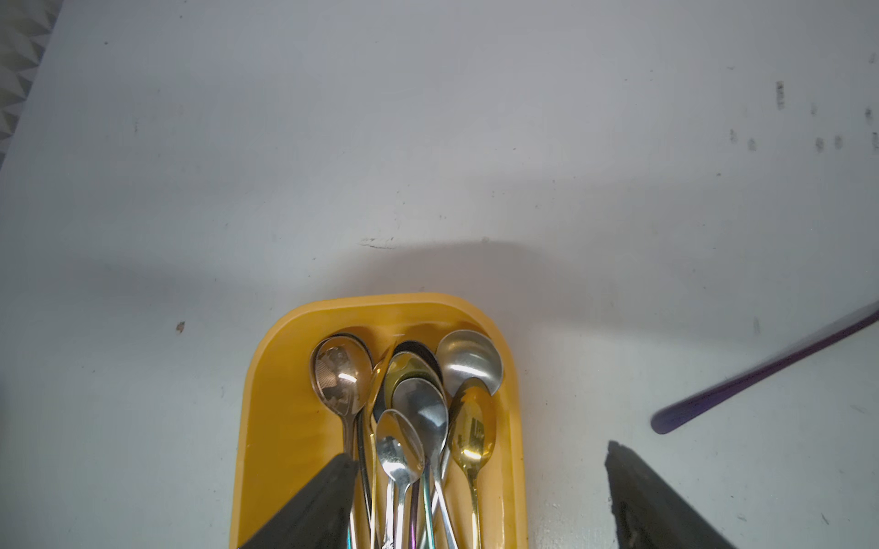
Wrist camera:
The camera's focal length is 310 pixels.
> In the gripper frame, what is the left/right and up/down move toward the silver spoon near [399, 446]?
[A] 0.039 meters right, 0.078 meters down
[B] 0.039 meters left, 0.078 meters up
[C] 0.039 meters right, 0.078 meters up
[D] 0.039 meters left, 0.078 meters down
D
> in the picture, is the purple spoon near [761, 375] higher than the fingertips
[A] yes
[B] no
A
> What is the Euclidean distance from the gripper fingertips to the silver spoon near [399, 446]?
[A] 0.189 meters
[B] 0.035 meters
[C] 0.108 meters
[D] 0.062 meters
C
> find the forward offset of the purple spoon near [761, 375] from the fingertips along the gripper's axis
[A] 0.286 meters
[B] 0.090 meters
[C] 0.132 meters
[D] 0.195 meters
B
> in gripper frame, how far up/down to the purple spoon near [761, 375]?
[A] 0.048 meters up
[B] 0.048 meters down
B
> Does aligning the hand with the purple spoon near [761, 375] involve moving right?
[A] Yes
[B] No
A
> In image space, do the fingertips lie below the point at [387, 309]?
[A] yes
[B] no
A
